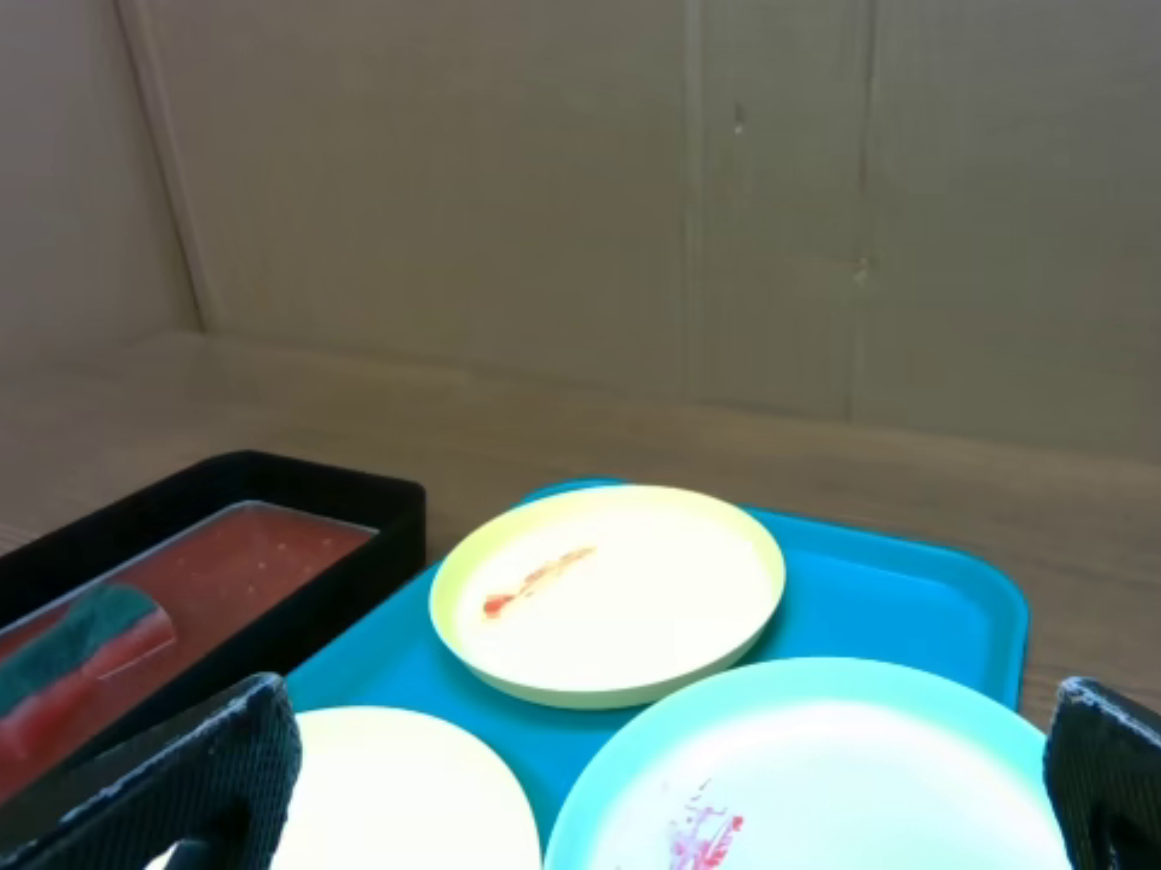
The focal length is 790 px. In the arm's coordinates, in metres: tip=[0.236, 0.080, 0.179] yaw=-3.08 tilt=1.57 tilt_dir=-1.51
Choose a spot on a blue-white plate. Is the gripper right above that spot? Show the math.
Blue-white plate: at (871, 762)
Going straight down, the gripper lands: below the image
Error right in the image ≈ 0.072 m
Error up in the image ≈ 0.152 m
Image right, in the arm's axes = (cos(yaw), sin(yaw)) = (cos(-3.08), sin(-3.08)) = (-0.998, -0.062)
Image up, in the arm's axes = (-sin(yaw), cos(yaw)) = (0.062, -0.998)
Move = error right × image right + error up × image up = 0.072 × (-0.998, -0.062) + 0.152 × (0.062, -0.998) = (-0.062, -0.156) m
Target = tip + move = (0.236, 0.080) + (-0.062, -0.156) = (0.174, -0.076) m
Length of the move = √((-0.062)² + (-0.156)²) = 0.168 m
Lined up (within 0.02 m)? 0.168 ≥ 0.02, so no
